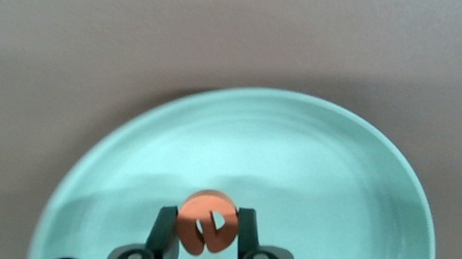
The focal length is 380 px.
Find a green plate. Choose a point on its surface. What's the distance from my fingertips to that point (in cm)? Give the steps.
Where the fingertips would meet: pixel (209, 232), depth ≈ 16.4 cm
Green plate: pixel (334, 193), depth ≈ 20.4 cm
Forward = object depth − fingertip depth = 20.4 − 16.4 = 4.0 cm
Right of the fingertips ≈ 6.5 cm
Down from the fingertips ≈ -0.7 cm
Distance = √(forward² + right² + down²) = √(4.0² + 6.5² + (-0.7)²) = 7.7 cm
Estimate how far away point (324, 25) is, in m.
0.192
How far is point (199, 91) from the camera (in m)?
0.189
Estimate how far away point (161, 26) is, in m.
0.181
